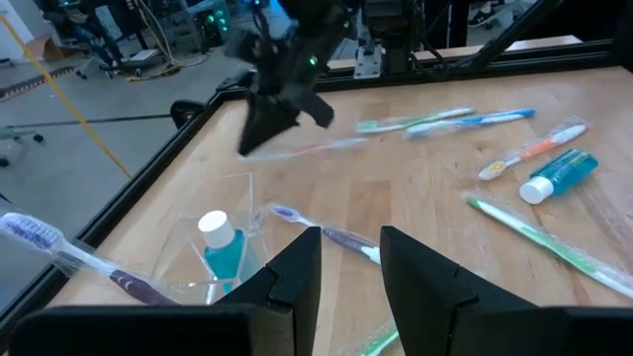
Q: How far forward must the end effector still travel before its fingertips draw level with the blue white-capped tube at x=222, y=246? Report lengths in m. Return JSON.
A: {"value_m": 0.117}
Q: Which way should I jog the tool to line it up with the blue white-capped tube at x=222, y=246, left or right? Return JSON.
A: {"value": "left"}
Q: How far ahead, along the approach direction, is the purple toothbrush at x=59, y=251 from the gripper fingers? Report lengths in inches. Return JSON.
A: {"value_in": 2.5}
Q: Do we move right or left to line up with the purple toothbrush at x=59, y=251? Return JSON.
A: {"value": "left"}
